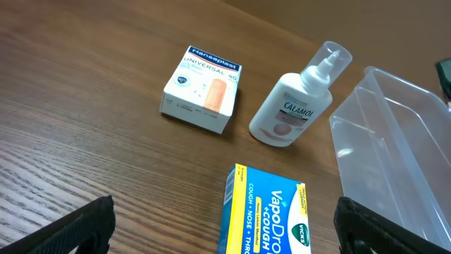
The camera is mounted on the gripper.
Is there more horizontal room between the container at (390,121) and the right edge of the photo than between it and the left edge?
no
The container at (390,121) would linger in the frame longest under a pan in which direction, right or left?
right
